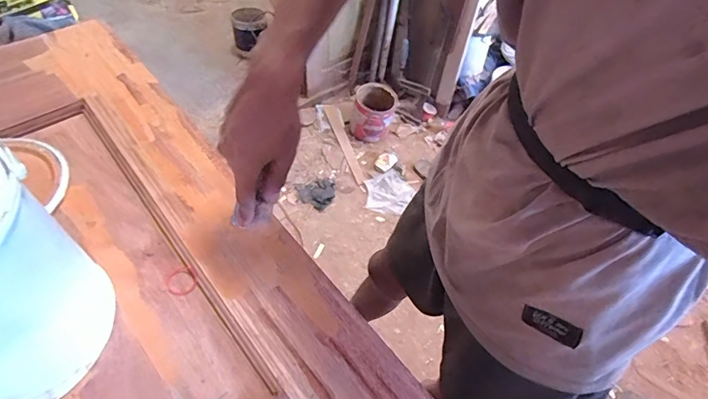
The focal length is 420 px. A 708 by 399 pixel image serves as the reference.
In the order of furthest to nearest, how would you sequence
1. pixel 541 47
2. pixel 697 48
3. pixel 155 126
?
1. pixel 155 126
2. pixel 541 47
3. pixel 697 48

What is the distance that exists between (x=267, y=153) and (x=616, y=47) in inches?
11.07

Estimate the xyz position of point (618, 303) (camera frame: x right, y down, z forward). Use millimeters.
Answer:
(241, 94, 383)

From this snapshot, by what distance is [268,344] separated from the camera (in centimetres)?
41.3

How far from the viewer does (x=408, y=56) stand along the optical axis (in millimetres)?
1862

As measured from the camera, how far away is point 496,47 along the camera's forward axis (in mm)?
1891

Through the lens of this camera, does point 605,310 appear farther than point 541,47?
Yes

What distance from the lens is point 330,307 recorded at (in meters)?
0.44

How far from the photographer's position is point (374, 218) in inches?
63.98

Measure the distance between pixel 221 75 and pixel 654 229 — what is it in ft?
7.24

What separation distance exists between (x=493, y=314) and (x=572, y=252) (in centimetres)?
14.3

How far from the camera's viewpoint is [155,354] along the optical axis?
0.41m

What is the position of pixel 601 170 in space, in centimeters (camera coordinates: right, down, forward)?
(18.0, -2.1, 30.6)

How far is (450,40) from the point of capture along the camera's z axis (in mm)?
1755

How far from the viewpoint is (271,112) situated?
0.38 m

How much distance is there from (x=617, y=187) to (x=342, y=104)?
174.8 cm

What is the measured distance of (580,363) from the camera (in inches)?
17.72

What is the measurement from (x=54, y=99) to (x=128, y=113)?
11.6 centimetres

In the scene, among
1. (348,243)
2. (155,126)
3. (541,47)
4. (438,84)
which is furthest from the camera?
(438,84)

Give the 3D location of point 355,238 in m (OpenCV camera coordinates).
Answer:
(0.004, 0.146, 1.565)

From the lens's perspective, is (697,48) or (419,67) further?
(419,67)

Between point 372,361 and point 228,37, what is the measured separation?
2475 millimetres

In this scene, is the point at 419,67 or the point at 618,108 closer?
the point at 618,108
